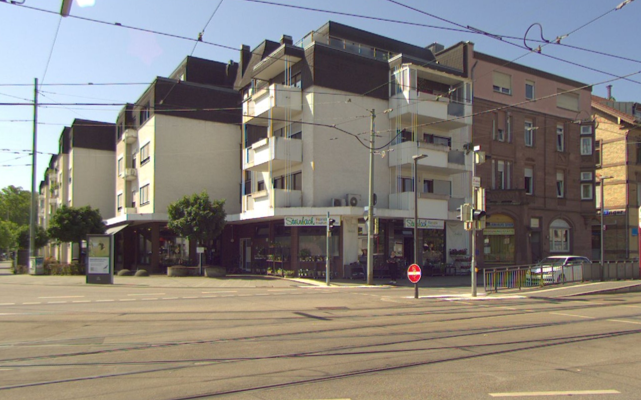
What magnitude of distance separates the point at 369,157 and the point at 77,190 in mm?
28946

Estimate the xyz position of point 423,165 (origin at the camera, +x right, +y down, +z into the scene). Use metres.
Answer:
(6.11, -1.96, 29.70)

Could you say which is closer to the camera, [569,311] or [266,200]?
[569,311]

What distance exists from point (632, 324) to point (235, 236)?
27.2 metres

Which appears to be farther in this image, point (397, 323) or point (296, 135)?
point (296, 135)

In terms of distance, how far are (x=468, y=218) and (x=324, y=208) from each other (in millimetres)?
9620

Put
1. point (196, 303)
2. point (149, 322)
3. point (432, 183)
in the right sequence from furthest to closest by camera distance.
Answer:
point (432, 183), point (196, 303), point (149, 322)

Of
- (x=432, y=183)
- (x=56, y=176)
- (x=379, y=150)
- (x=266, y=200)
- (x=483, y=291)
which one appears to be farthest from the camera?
(x=56, y=176)

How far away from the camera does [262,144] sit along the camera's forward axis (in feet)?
90.9

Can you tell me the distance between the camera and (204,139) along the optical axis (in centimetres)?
3396

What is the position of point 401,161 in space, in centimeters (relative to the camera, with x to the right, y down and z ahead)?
(456, -208, 2843)

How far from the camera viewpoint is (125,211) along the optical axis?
117 feet

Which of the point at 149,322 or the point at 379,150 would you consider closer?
the point at 149,322

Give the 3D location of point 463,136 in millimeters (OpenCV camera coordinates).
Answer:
(9494, -4039, 33451)

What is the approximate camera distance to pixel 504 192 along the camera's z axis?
33718 millimetres

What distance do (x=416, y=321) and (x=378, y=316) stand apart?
1015mm

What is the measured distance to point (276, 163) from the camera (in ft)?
94.2

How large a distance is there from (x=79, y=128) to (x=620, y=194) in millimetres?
47450

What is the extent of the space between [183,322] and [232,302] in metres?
4.45

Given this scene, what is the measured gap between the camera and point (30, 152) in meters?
30.9

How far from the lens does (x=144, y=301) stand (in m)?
14.3

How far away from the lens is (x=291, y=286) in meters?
21.2

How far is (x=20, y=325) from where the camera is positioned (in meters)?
9.49
